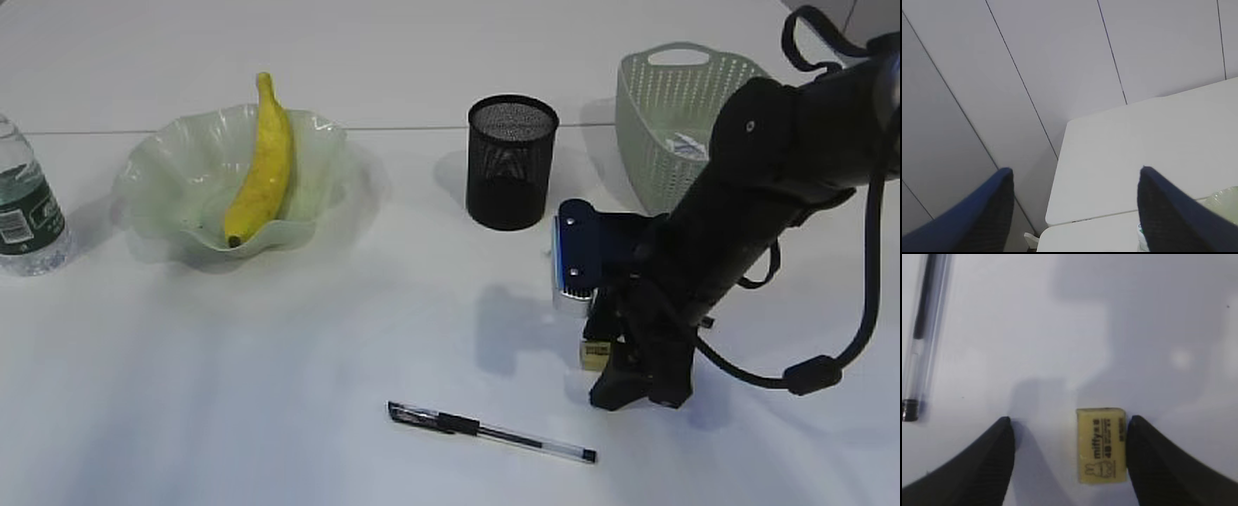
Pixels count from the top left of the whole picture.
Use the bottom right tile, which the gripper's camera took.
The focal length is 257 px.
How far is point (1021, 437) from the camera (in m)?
0.126
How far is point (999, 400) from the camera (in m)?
0.124
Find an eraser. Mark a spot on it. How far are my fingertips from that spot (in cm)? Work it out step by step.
Where the fingertips would meet: at (1068, 424), depth: about 12.1 cm
Eraser: at (1101, 444), depth: about 11.4 cm
Ahead = object depth - fingertip depth = 11.4 - 12.1 = -0.7 cm
Right of the fingertips: about 1.5 cm
Down from the fingertips: about 0.8 cm
Distance = sqrt(ahead^2 + right^2 + down^2) = sqrt((-0.7)^2 + 1.5^2 + 0.8^2) = 1.8 cm
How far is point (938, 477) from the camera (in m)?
0.073
